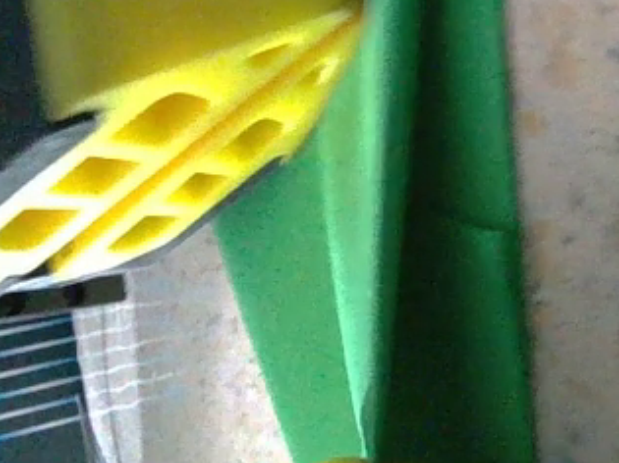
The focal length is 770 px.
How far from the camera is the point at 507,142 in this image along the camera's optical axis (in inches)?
2.97

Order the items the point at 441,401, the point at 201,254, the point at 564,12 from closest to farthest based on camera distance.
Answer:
the point at 564,12, the point at 441,401, the point at 201,254

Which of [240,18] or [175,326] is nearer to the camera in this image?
[240,18]

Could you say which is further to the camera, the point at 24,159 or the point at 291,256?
the point at 291,256

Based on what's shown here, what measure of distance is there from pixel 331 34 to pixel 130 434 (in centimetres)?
34.9

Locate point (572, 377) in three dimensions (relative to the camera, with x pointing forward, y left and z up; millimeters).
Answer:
(74, -26, -14)

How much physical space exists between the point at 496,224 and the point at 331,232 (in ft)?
0.13

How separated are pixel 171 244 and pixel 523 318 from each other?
70 mm

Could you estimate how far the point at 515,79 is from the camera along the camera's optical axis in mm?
74

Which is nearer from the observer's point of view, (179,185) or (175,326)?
(179,185)

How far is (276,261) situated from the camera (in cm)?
13.5

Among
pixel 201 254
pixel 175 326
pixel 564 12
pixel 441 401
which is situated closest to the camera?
pixel 564 12

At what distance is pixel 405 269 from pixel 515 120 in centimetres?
2.5

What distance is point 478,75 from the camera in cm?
7.7

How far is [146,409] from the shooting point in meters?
0.34

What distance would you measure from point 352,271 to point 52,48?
0.05 meters

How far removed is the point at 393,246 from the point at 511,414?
2.2 cm

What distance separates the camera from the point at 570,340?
0.07 meters

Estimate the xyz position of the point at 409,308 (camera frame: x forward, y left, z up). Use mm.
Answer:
(93, -12, -9)

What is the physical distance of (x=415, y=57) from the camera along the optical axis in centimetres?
8.3

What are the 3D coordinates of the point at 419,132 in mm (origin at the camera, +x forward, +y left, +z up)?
(86, -12, 11)

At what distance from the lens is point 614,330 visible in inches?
2.65

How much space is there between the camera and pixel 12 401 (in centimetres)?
68.8
